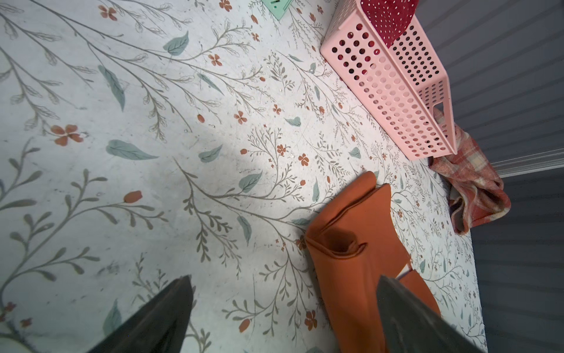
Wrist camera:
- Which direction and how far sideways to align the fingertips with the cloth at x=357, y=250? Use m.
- 0.077 m to the right, more or less.
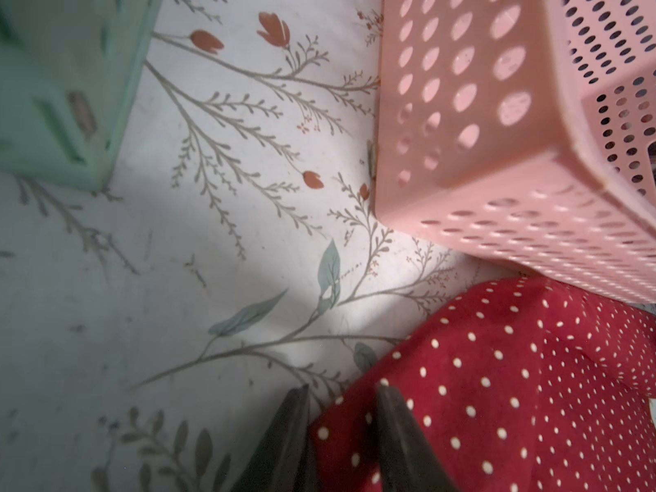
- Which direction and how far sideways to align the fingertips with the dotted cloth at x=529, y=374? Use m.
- 0.078 m to the right, more or less.
